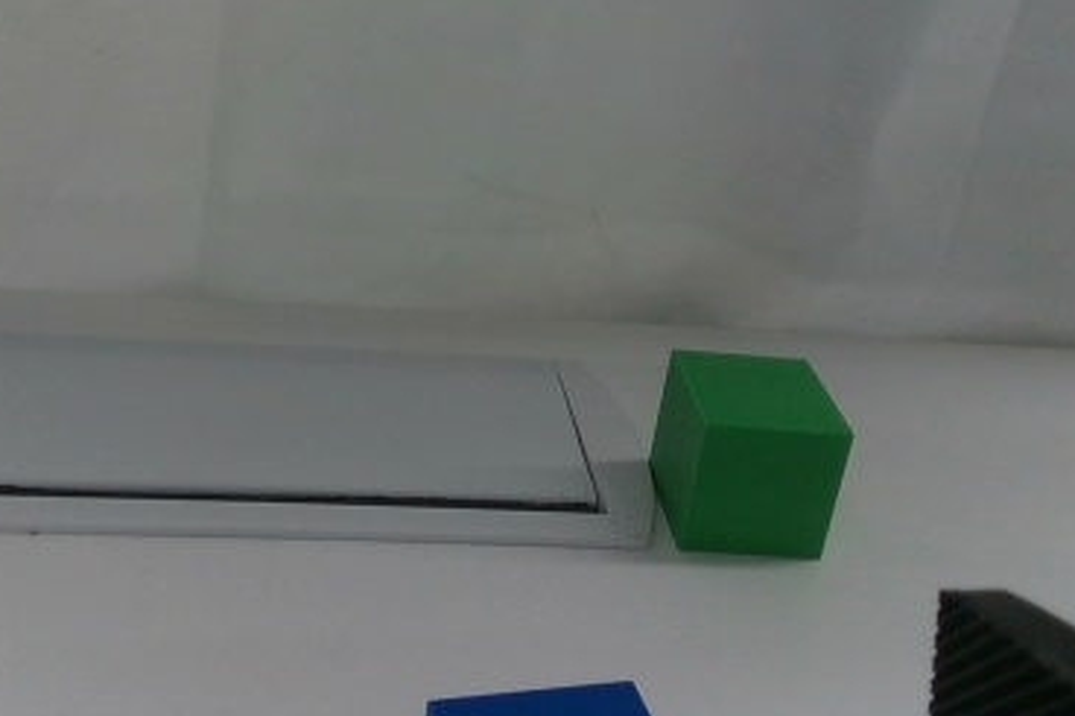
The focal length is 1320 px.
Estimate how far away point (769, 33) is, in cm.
55.0
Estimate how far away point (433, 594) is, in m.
0.401
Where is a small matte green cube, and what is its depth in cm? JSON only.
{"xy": [755, 436], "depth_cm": 42.4}
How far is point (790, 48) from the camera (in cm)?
55.4
